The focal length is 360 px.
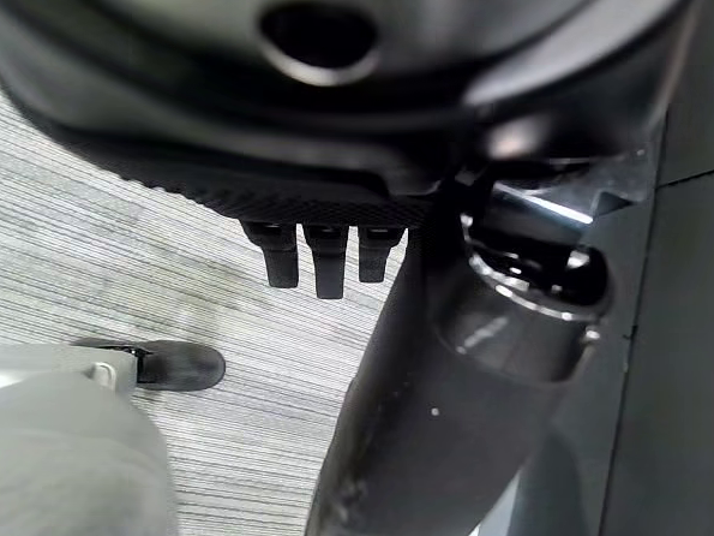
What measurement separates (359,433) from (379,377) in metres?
0.015

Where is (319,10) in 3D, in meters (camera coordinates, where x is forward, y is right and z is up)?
(0.042, -0.004, 0.028)

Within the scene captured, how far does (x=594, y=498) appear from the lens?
631 mm

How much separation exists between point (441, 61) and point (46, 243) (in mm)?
640

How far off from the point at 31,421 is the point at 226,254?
501mm

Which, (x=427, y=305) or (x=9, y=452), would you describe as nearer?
(x=427, y=305)

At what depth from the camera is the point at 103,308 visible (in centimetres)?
53.2

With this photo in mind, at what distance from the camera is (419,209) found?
74 millimetres

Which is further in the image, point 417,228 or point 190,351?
point 190,351

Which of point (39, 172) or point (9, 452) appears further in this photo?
point (39, 172)

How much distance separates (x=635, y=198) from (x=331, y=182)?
5.2 cm

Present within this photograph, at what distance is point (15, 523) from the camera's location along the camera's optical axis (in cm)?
7.5

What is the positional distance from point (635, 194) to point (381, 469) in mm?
72

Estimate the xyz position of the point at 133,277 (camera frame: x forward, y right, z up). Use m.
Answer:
(0.550, -0.325, -0.014)

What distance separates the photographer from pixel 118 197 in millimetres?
551

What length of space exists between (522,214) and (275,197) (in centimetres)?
4.6

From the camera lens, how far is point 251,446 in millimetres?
592

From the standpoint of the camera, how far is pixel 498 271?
6.1cm

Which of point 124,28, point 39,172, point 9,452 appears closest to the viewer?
point 124,28

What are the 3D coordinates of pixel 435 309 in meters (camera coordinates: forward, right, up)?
(0.065, 0.014, -0.008)

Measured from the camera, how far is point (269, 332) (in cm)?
61.6

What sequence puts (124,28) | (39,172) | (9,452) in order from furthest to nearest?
(39,172) > (9,452) > (124,28)

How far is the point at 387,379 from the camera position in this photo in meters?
0.074
